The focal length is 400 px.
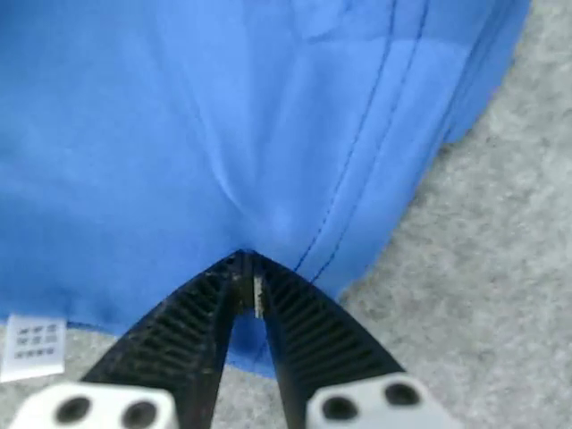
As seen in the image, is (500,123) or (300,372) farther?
(500,123)

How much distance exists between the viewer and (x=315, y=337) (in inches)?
3.73

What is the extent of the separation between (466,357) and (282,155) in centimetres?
9.3

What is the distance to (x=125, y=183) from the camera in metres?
0.12

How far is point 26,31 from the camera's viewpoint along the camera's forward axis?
105mm

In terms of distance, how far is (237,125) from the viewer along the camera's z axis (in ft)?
0.37

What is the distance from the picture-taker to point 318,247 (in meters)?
0.12

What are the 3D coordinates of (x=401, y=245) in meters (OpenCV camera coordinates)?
(0.037, 0.011, 0.126)

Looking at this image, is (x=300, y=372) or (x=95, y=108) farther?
(x=95, y=108)

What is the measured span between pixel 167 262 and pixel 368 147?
0.231 feet

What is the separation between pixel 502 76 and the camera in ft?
0.36

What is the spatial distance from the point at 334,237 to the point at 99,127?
75 mm

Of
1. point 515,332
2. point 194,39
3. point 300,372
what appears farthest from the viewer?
point 515,332

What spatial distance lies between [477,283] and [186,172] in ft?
0.32

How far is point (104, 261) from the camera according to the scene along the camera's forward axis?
0.13 metres

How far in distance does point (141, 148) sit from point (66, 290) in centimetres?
5.2

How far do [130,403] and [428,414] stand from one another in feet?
0.18

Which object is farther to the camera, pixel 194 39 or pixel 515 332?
pixel 515 332

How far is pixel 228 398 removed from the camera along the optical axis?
0.463ft

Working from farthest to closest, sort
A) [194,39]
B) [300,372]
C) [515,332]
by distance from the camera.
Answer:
[515,332] > [194,39] > [300,372]

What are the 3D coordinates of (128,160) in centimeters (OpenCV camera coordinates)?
(-4.4, -1.4, 11.8)

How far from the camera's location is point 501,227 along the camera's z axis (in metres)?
0.12

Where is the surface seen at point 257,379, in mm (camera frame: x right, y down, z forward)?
(-8, 58, 138)
